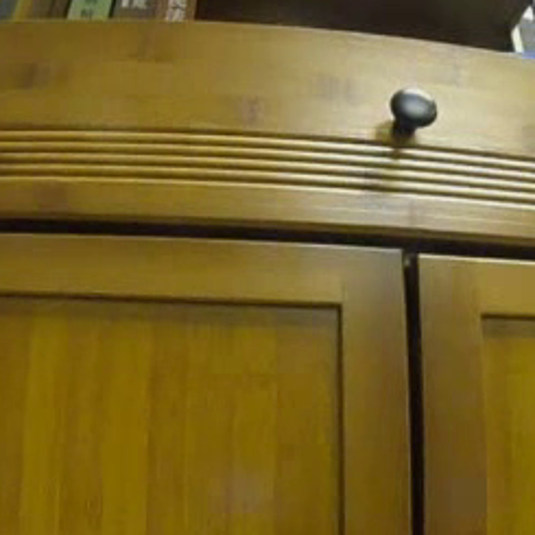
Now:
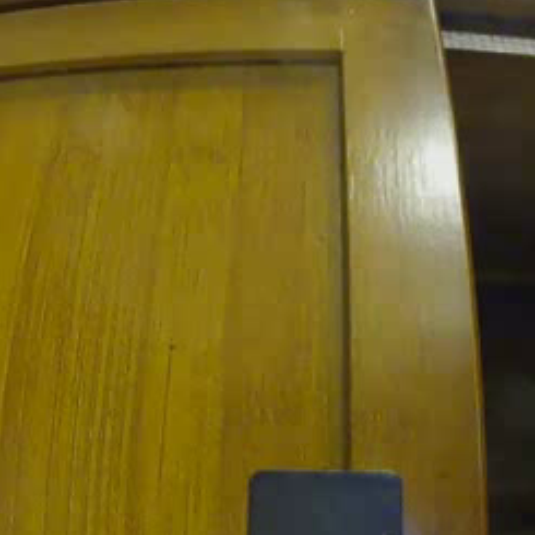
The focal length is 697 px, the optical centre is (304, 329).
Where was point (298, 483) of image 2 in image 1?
out of view
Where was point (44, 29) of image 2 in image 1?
[131, 256]
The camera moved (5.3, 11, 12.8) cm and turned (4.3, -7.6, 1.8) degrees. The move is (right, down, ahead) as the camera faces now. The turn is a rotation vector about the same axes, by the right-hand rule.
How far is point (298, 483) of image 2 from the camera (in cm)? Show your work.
Same point in image 1: out of view, so can't triangulate
Estimated depth: about 13.0 cm
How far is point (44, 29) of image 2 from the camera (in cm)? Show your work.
Same point in image 1: (131, 256)
Lens distortion: too large to triangulate
Estimated depth: about 22.0 cm
